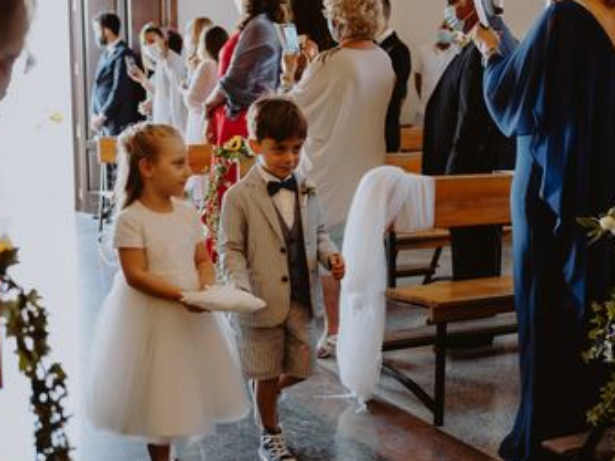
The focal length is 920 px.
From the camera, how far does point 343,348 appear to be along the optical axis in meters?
4.21

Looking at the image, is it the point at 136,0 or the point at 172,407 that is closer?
the point at 172,407

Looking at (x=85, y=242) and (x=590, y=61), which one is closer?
(x=590, y=61)

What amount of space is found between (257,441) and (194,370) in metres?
0.82

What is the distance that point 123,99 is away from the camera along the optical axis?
903 cm

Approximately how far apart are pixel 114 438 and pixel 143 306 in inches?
37.9

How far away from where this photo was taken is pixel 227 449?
367 cm

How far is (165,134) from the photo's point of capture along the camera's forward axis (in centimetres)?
308

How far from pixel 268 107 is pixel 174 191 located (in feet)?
1.59

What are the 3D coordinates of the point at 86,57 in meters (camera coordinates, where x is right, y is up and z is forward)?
(-2.44, 1.91, 10.16)

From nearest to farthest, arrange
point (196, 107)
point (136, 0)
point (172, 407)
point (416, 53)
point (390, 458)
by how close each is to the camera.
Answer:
point (172, 407) < point (390, 458) < point (196, 107) < point (136, 0) < point (416, 53)

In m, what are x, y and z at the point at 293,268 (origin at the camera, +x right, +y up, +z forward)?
(-0.05, -0.14, 3.42)

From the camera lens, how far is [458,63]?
505cm

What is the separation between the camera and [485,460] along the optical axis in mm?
3580

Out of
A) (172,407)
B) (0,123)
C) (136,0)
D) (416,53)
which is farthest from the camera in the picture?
(0,123)

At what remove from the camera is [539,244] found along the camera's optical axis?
135 inches

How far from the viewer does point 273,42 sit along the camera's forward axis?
5340 mm

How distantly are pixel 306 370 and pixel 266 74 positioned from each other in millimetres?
2485

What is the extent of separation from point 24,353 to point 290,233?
1.65 meters

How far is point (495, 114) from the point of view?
3.49 meters

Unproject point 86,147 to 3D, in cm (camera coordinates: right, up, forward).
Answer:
(-242, 91, 1006)

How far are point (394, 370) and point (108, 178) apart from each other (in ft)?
19.3

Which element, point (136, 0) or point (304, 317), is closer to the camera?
point (304, 317)
